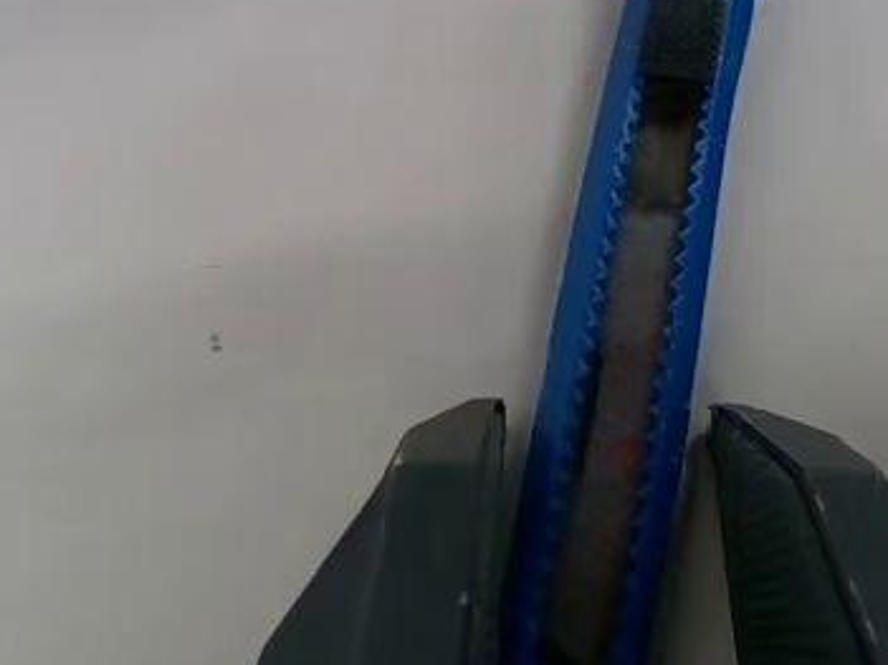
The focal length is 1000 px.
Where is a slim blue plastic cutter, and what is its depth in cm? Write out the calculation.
Location: (636, 345)
Edges: (547, 344), (694, 368)
Apparent size = √((694 − 547)² + (368 − 344)²) = 149 px
Actual size ≈ 1.4 cm
Depth = focal length × actual size / apparent size = 1000 × 1.4 / 149 = 9.4 cm
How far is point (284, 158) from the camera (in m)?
0.108
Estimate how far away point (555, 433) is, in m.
0.092
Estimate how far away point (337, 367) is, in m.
0.098
